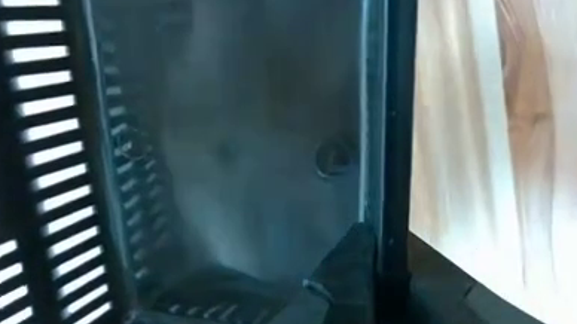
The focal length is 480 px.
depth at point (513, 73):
0.167 m
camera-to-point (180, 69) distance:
0.197 m
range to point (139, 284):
0.224 m
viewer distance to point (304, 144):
0.181 m
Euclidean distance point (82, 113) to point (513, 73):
0.173 m
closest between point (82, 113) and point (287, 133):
Point (287, 133)
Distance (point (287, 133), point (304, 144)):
0.008 m
